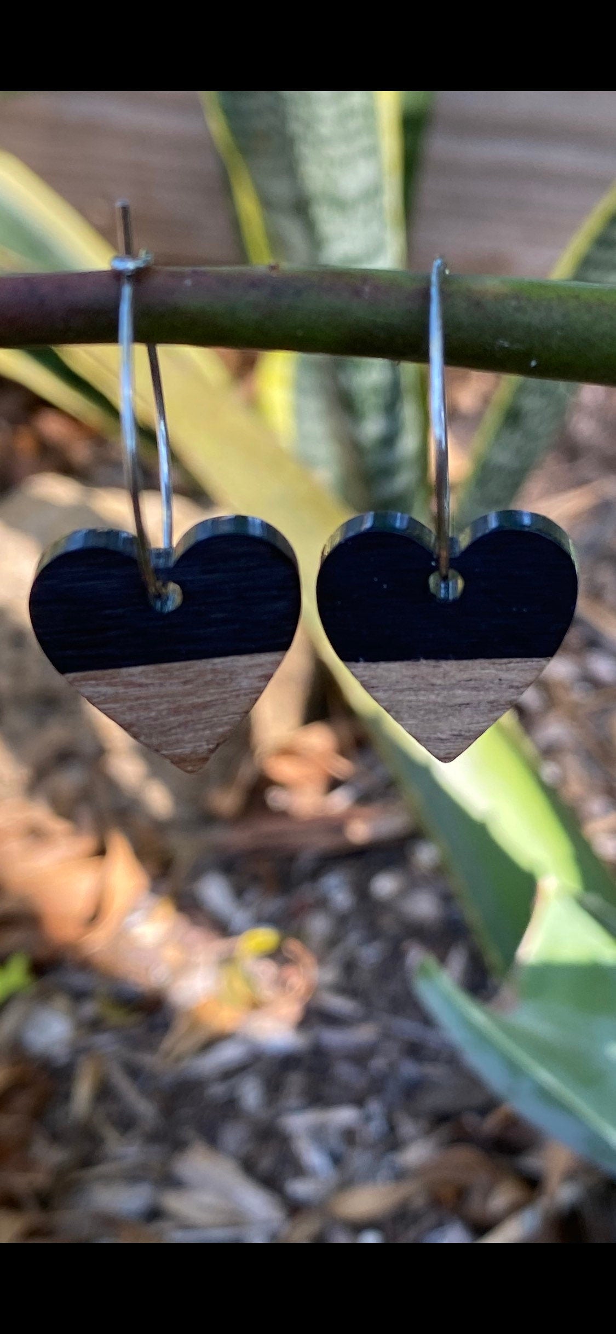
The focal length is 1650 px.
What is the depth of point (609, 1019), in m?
0.157
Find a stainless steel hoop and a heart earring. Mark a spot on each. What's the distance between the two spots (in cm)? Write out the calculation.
Stainless steel hoop: pixel (127, 420), depth ≈ 10.7 cm
Heart earring: pixel (166, 597), depth ≈ 11.2 cm
Gap across the image ≈ 1.1 cm
Depth gap = 11.2 - 10.7 = 0.5 cm
Total distance = √(gap across the image² + depth gap²) = √(1.1² + 0.5²) = 1.2 cm
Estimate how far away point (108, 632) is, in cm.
11.3
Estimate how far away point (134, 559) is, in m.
0.109
